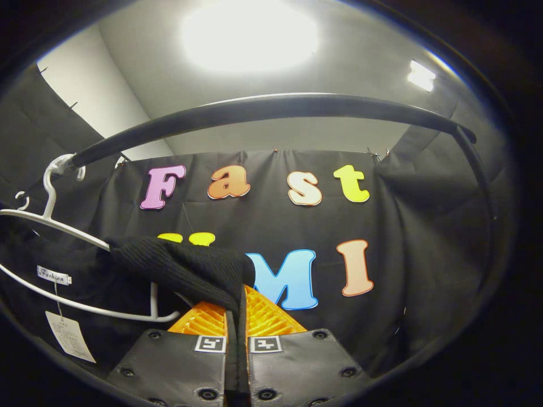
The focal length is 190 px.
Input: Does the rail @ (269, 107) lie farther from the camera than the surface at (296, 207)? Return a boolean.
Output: False
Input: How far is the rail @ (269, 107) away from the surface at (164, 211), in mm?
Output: About 912 mm, straight-line.
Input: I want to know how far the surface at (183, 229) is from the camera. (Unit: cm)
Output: The depth is 75.6 cm.
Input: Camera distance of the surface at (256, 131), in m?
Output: Estimated at 2.394 m.
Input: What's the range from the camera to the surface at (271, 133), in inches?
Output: Around 95.8 in.
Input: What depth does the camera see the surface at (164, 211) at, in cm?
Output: That's 81.1 cm.
